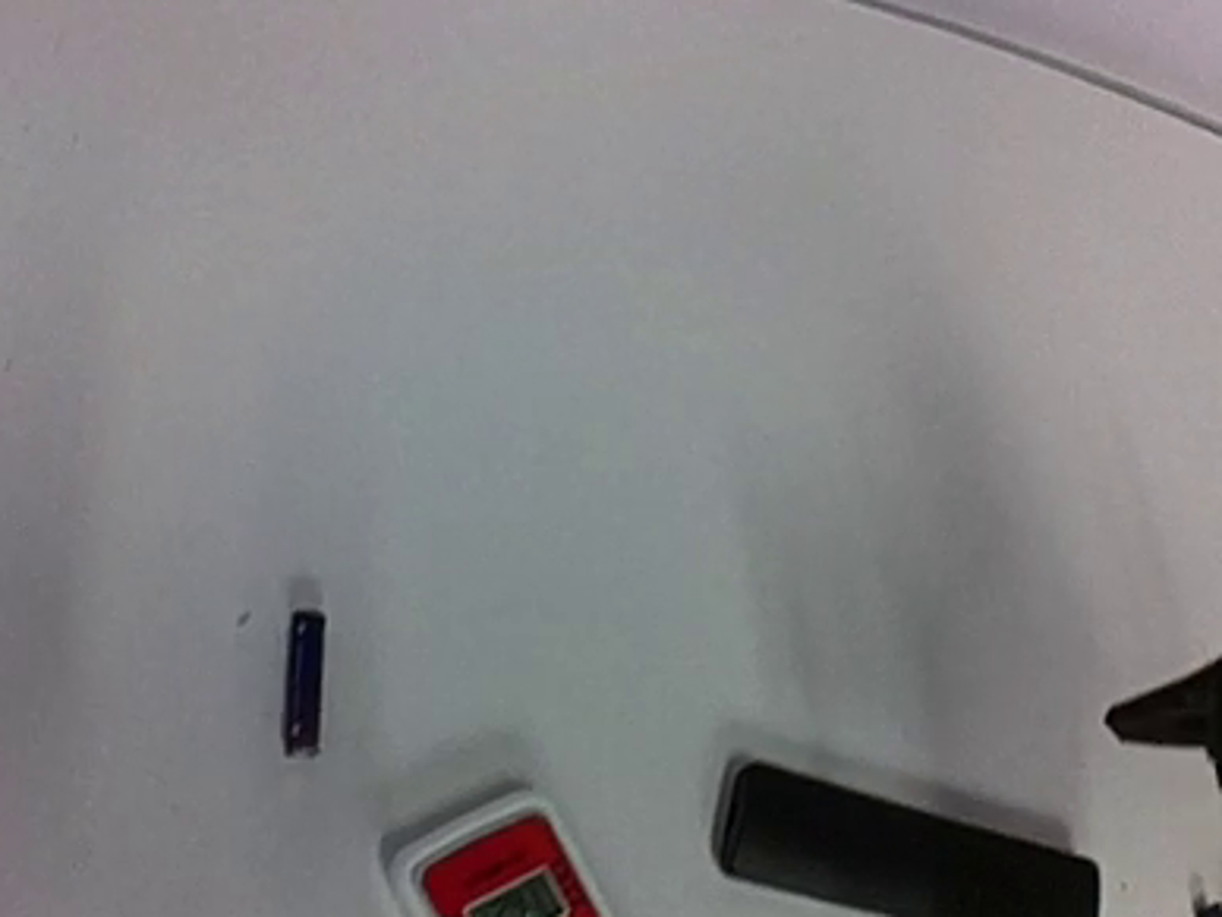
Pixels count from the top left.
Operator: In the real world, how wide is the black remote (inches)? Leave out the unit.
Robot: 1.4
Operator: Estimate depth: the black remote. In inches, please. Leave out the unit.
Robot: 13.3
